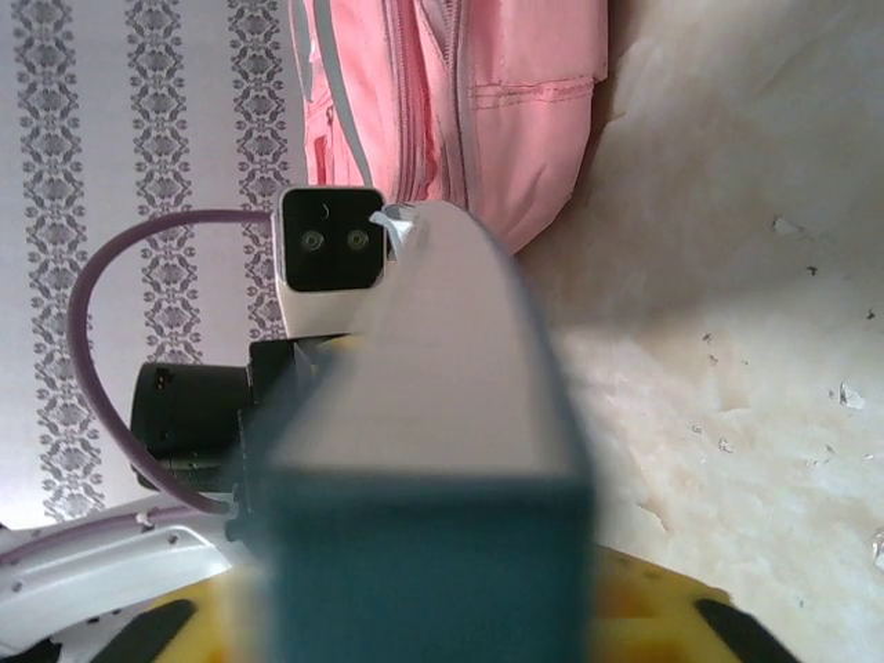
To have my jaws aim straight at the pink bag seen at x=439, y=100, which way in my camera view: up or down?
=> up
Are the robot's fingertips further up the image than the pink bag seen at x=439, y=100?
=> no
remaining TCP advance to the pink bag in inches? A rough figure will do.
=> 8 inches
